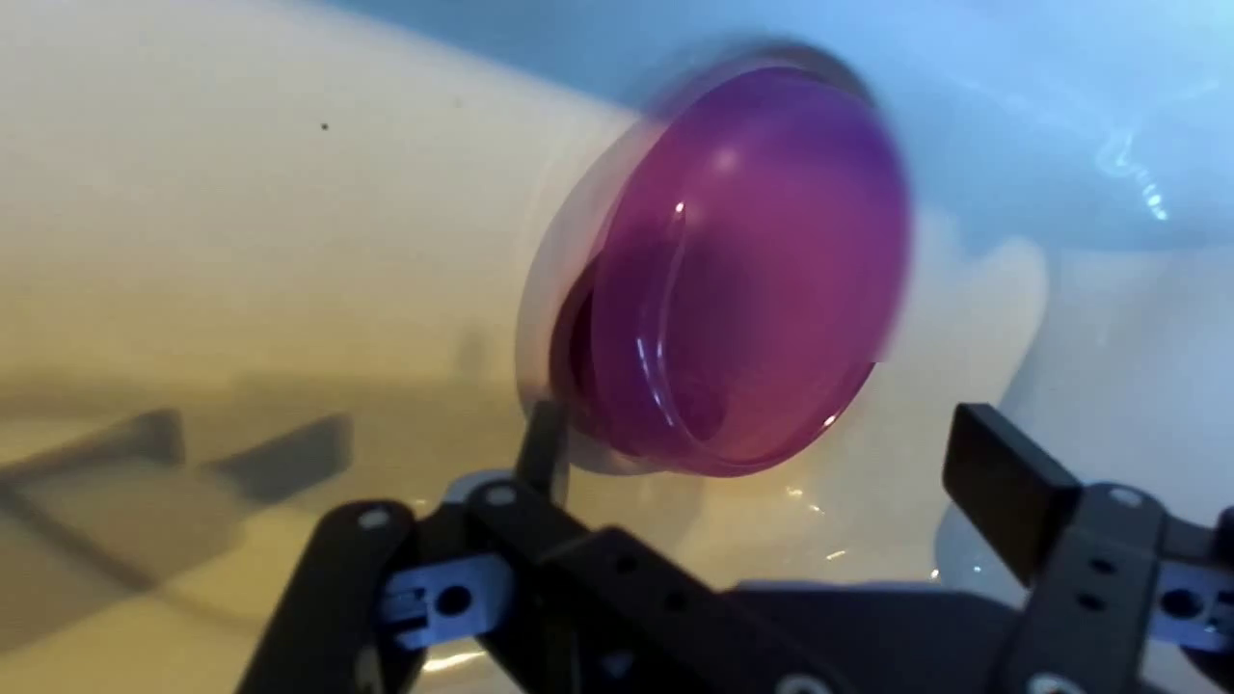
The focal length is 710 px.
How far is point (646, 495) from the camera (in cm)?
36.3
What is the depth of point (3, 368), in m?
0.200
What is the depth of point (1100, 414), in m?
0.479
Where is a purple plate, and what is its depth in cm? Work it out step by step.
Pixel: (770, 250)
Endpoints: (656, 462), (840, 90)
Apparent size = sqrt((840 - 656)^2 + (462 - 90)^2) = 415 px
Physical size ≈ 17.3 cm
Depth = focal length * physical size / apparent size = 710 * 17.3 / 415 = 29.6 cm
